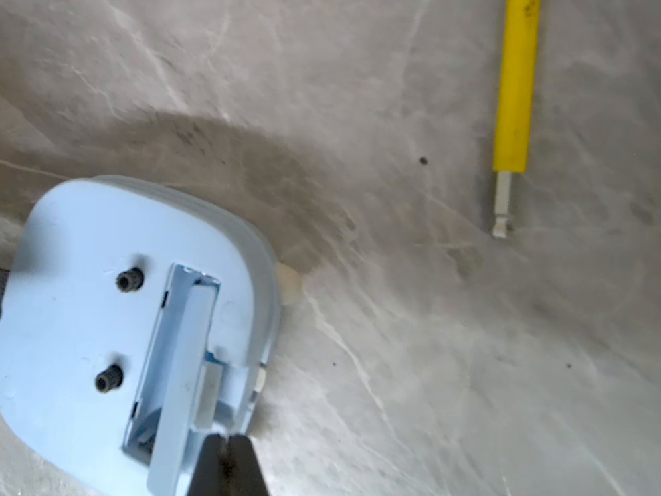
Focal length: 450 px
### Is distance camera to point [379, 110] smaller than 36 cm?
yes

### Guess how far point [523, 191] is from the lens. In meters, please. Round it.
0.16 m

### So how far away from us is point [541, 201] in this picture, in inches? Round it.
6 in

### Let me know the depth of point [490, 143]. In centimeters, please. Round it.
16 cm

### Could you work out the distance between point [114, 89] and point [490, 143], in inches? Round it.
6 in

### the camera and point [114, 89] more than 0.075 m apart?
yes

